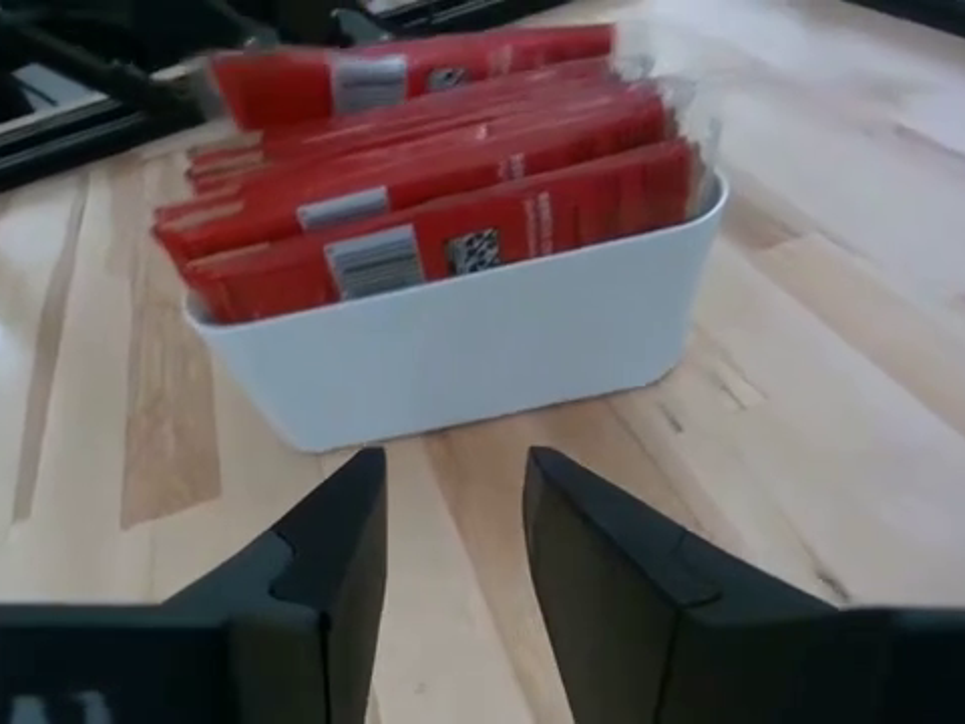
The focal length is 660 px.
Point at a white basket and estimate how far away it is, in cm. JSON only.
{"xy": [551, 330], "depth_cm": 24.3}
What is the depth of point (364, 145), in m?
0.22
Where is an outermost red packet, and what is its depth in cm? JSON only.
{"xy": [614, 198], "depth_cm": 21.1}
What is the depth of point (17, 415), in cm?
34.0
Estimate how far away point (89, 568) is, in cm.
26.3
